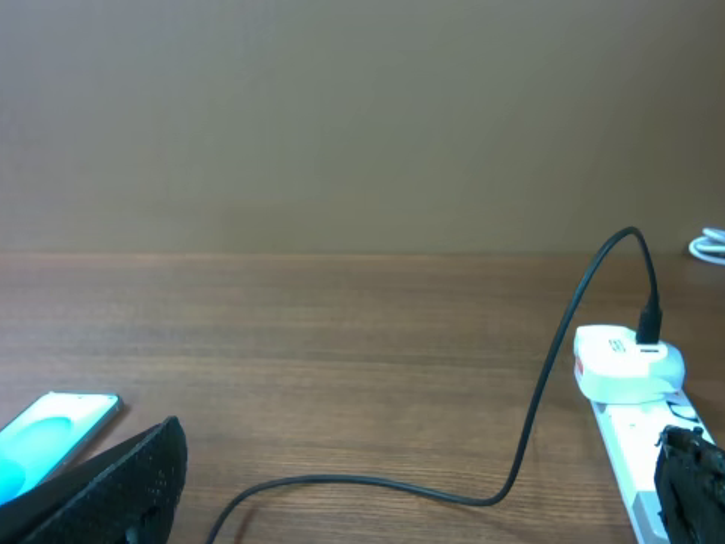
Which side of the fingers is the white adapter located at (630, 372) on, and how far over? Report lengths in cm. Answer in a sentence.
The left/right displacement of the white adapter located at (630, 372) relative to the tool tip is 13.9 centimetres to the right.
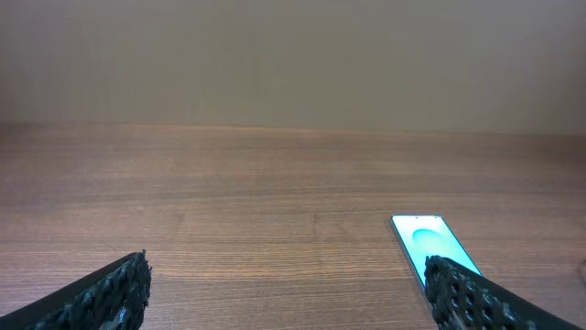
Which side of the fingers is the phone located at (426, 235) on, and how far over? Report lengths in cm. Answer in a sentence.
The left/right displacement of the phone located at (426, 235) relative to the tool tip is 16.1 centimetres to the right.
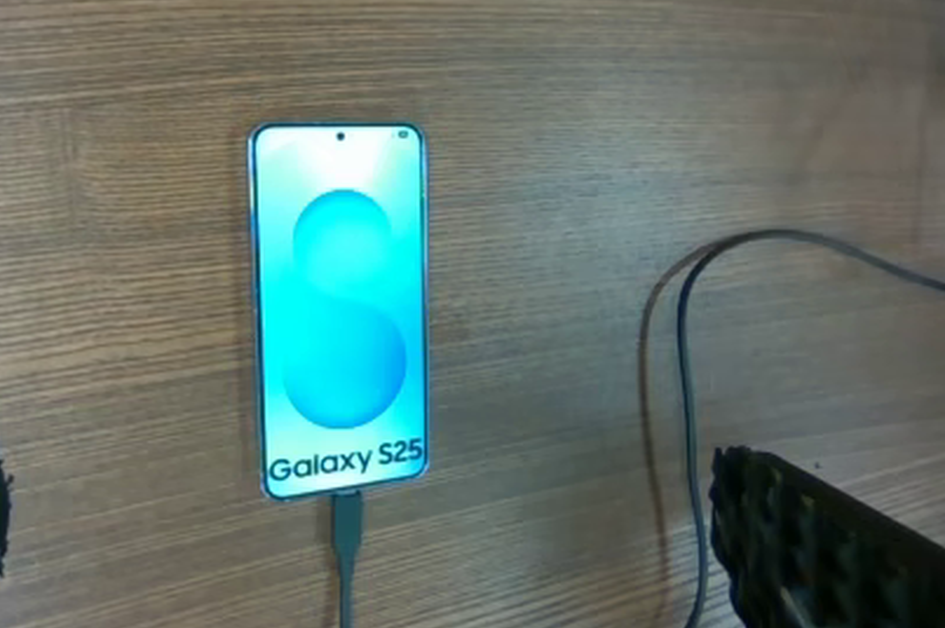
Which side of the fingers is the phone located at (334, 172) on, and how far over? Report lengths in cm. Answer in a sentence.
The left/right displacement of the phone located at (334, 172) relative to the tool tip is 1.5 centimetres to the left.
